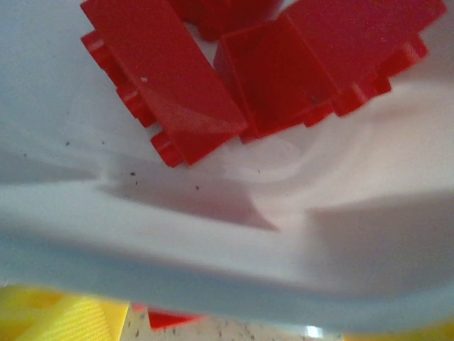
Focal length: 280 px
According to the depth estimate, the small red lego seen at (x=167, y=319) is 7.0 cm from the camera.
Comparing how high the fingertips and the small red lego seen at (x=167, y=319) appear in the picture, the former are higher.
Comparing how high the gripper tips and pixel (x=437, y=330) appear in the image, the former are higher.
